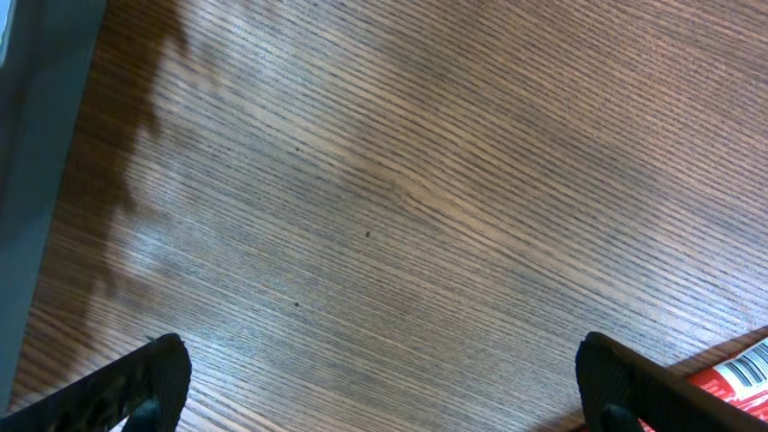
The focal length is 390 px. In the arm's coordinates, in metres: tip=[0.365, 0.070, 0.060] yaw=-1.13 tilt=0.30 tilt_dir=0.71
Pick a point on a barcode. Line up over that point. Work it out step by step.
Barcode: pixel (748, 366)
Spot straight below the gripper: (397, 267)
Gap right in the picture ≈ 0.143 m
Gap up in the picture ≈ -0.037 m
Picture right, in the arm's axes = (cos(yaw), sin(yaw)) = (cos(-1.13), sin(-1.13)) = (0.427, -0.904)
Picture up, in the arm's axes = (-sin(yaw), cos(yaw)) = (0.904, 0.427)
Move = gap right × picture right + gap up × picture up = 0.143 × (0.427, -0.904) + (-0.037) × (0.904, 0.427) = (0.028, -0.145) m
Goal = tip + move = (0.365, 0.070) + (0.028, -0.145) = (0.393, -0.075) m
Distance to move = √(0.028² + (-0.145)²) = 0.148 m
Lined up to begin with (within 0.02 m)? 0.148 ≥ 0.02, so no
